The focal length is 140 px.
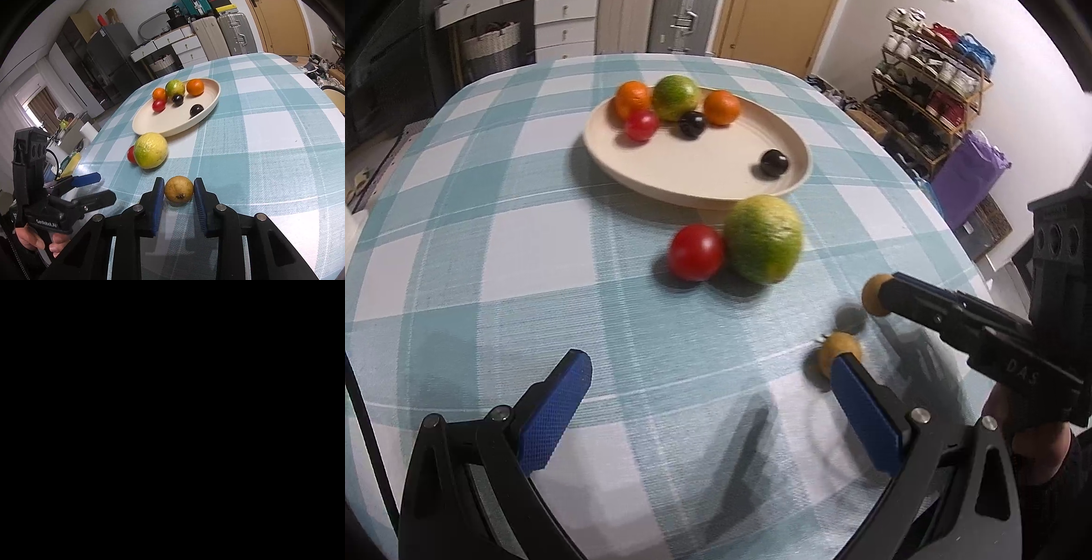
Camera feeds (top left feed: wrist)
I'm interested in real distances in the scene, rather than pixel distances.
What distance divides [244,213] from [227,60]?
0.525 meters

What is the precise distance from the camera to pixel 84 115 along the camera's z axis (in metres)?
1.610

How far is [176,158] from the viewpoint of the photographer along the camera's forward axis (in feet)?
0.654

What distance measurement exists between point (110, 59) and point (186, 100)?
7.325 feet

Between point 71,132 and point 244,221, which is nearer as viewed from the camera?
point 244,221

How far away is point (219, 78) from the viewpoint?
0.331 m

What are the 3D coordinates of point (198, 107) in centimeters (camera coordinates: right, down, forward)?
(4.3, -5.5, 22.3)

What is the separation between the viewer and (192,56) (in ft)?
5.212

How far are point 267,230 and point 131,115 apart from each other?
17.65 inches

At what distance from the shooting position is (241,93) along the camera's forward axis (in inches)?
9.52

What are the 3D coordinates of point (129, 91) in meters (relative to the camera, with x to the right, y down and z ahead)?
(-0.792, -0.891, 2.286)

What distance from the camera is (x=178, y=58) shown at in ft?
5.810

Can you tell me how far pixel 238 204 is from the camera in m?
0.113

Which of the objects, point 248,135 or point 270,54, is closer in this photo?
point 248,135

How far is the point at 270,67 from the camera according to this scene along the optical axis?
268mm

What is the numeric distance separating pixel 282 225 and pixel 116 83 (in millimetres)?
2671

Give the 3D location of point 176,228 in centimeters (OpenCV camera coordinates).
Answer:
(0.3, 9.5, 12.3)

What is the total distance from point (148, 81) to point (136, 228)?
7.886 ft

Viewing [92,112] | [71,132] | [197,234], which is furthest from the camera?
[92,112]

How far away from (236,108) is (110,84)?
282.3 cm

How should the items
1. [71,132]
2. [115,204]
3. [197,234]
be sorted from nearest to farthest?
1. [197,234]
2. [115,204]
3. [71,132]

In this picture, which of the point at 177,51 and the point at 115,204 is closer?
the point at 115,204

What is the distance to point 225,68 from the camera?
0.375 meters
